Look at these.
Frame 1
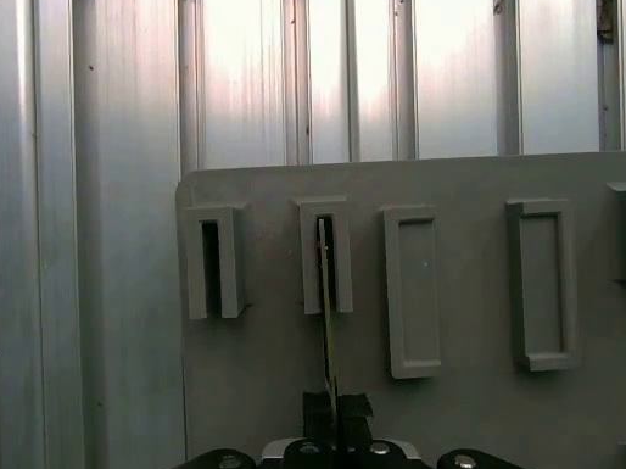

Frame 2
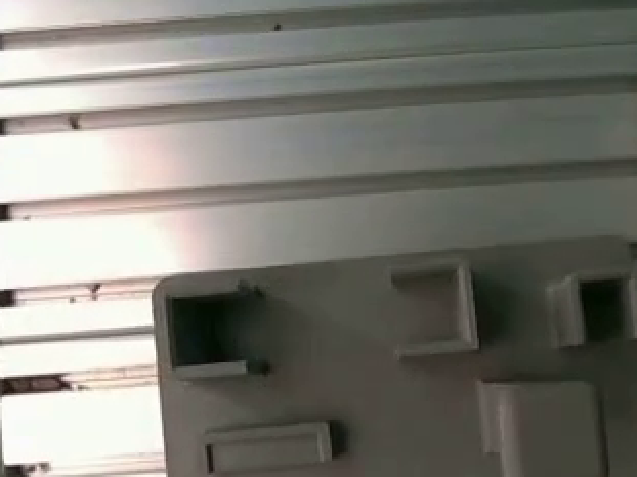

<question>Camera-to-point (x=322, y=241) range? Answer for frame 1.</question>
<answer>It's 15.6 centimetres away.</answer>
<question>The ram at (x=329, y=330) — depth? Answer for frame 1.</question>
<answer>About 15.7 centimetres.</answer>
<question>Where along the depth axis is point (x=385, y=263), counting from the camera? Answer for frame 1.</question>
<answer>Point (x=385, y=263) sits about 16.7 centimetres away.</answer>
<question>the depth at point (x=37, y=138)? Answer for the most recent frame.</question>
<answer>About 39.8 centimetres.</answer>
